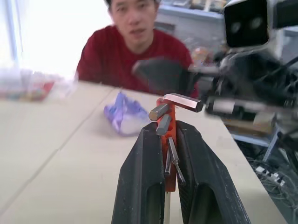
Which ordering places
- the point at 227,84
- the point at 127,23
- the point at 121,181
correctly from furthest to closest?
1. the point at 127,23
2. the point at 227,84
3. the point at 121,181

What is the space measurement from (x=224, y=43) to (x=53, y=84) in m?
0.545

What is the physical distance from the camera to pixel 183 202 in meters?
0.069

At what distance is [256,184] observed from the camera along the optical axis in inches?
13.56

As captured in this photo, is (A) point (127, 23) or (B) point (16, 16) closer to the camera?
(A) point (127, 23)

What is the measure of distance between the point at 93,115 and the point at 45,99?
15.1 cm

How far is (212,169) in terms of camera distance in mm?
64

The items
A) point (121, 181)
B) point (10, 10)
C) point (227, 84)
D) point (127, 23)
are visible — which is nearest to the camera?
point (121, 181)

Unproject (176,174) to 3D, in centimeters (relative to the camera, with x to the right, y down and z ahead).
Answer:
(1.1, 2.4, 7.1)

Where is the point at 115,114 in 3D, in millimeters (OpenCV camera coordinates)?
(-74, 2, 410)

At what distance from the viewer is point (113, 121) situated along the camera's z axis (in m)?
0.409

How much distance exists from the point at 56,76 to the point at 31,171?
0.436 meters

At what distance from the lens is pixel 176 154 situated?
0.244ft

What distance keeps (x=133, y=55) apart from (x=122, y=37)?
8.3 centimetres

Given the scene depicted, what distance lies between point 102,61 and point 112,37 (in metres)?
0.106

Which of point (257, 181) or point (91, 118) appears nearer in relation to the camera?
point (257, 181)

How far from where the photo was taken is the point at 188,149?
0.232 ft

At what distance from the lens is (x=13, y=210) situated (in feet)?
0.719

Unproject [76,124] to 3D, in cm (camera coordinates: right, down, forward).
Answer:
(-16.5, 2.6, 42.2)

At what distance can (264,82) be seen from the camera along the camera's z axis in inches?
5.65

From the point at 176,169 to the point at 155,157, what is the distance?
0.010 m

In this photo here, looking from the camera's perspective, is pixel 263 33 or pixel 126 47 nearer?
pixel 263 33

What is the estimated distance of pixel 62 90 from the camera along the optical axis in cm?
57.0
